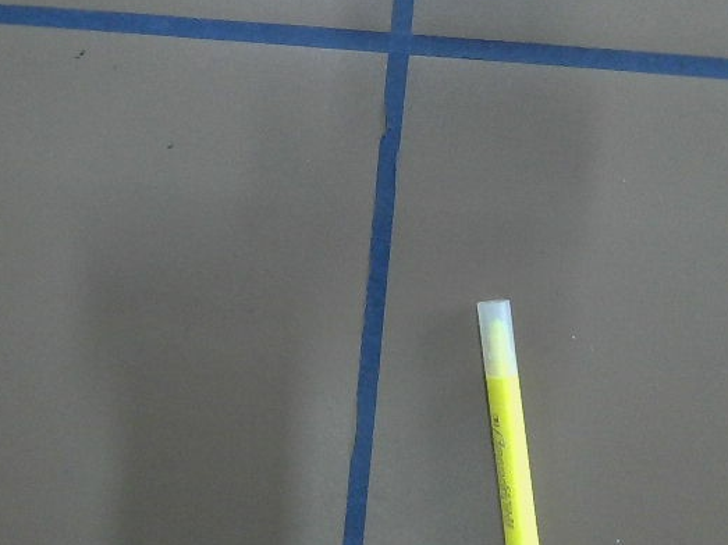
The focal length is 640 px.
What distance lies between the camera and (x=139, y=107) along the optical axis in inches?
12.58

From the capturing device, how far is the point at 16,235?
32.3 centimetres

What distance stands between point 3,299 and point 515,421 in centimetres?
26.4

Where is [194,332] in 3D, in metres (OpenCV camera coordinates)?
(-0.086, 0.031, 0.325)

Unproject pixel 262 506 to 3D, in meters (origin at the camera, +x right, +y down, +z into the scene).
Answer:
(-0.051, 0.118, 0.329)

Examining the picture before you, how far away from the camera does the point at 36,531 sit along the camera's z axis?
331 mm

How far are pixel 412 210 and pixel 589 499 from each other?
0.168 meters

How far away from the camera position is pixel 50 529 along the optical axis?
13.01 inches

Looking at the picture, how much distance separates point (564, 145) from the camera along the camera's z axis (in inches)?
12.53

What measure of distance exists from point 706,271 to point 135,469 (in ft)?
0.990

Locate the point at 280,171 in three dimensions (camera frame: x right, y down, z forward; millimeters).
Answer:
(-42, -51, 320)

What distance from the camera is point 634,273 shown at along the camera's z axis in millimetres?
321

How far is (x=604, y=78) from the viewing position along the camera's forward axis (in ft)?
1.038

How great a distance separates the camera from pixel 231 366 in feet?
1.068

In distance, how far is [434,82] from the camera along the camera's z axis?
12.49 inches

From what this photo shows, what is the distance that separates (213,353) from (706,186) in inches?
10.16

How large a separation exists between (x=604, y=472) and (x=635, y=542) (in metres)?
0.039

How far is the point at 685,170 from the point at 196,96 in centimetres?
24.5
